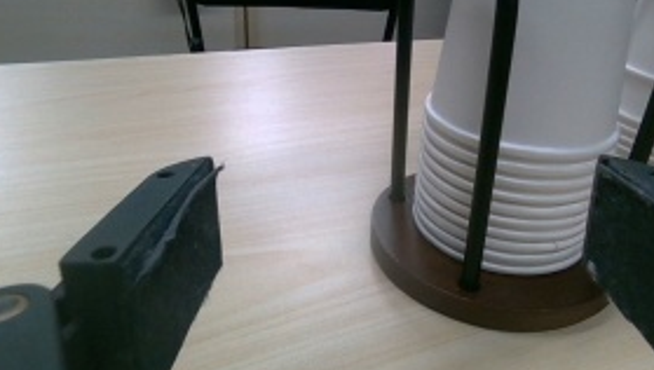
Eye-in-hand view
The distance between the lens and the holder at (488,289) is 18.8 cm.
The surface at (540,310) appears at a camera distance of 18.0 cm.
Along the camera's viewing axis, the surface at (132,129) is 33.6 cm out.
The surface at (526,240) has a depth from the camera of 18.4 cm.
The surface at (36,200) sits 25.8 cm from the camera.
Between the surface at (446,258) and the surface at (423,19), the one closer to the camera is the surface at (446,258).
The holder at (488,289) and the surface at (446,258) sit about 2.1 cm from each other.
